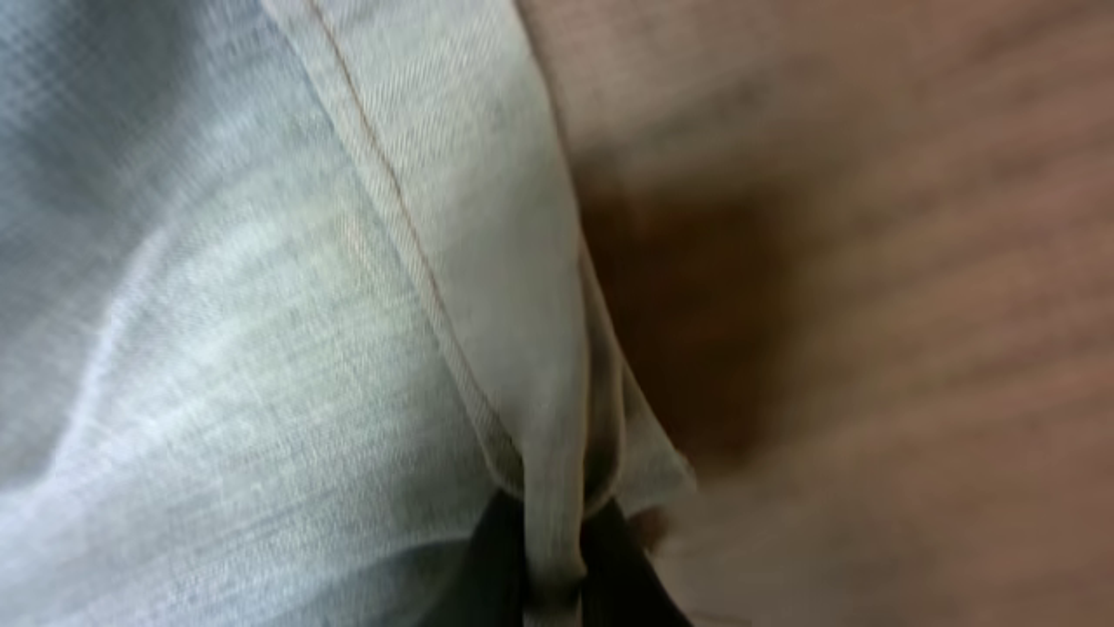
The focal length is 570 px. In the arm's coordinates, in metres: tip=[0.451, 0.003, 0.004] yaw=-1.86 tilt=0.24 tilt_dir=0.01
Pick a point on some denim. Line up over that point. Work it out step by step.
Denim: pixel (310, 357)
Spot straight below the gripper: (554, 494)
Error right in the image ~ -0.043 m
Error up in the image ~ 0.025 m
Image right, in the arm's axes = (cos(yaw), sin(yaw)) = (cos(-1.86), sin(-1.86)) = (-0.285, -0.958)
Image up, in the arm's axes = (-sin(yaw), cos(yaw)) = (0.958, -0.285)
Move = error right * image right + error up * image up = -0.043 * (-0.285, -0.958) + 0.025 * (0.958, -0.285) = (0.036, 0.034) m
New position = tip + move = (0.451, 0.003) + (0.036, 0.034) = (0.487, 0.037) m
Length of the move = sqrt(0.036**2 + 0.034**2) = 0.050 m
Lined up before the move (within 0.02 m)? 0.050 >= 0.02, so no
